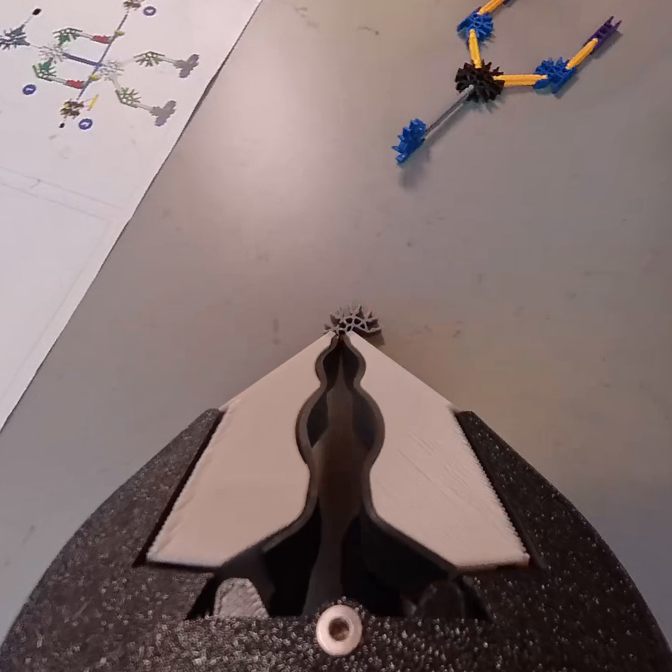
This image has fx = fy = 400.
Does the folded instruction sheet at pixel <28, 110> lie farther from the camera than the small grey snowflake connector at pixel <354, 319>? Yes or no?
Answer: Yes.
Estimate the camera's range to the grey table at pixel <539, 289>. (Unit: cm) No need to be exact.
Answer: Approx. 17 cm.
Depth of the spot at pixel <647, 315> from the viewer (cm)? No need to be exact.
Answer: Approx. 16 cm.
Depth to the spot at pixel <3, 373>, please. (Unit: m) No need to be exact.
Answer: Approx. 0.16 m.
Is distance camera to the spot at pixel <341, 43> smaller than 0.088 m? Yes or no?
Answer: No.
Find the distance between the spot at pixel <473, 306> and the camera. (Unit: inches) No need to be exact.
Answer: Approx. 6 in.
